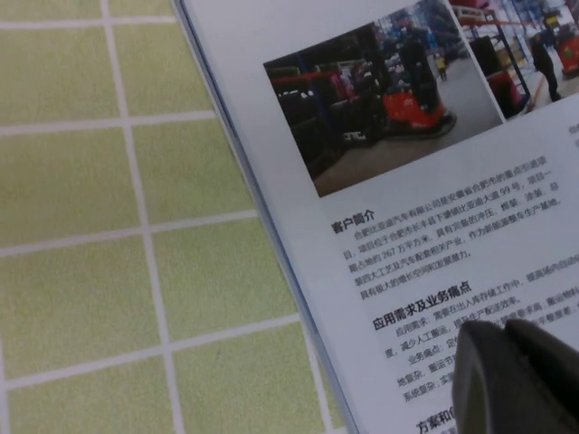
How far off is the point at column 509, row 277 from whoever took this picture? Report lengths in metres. 0.239
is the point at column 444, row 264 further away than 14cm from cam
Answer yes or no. yes
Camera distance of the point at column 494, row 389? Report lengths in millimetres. 83
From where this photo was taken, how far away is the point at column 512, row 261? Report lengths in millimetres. 241
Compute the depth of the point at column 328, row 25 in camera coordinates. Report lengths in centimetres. 25.7
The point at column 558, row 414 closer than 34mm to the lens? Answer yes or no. no
